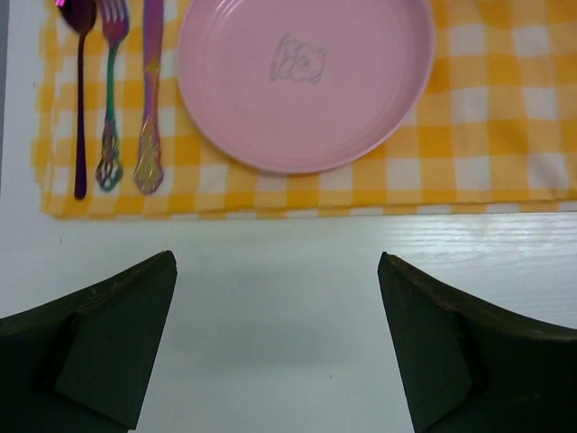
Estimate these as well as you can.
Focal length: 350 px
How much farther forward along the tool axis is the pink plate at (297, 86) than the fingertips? 7.4in forward.
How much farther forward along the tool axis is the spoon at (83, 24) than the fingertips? 10.4in forward.
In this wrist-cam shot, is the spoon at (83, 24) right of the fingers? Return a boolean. False
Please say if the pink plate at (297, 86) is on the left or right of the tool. Going by the photo, right.
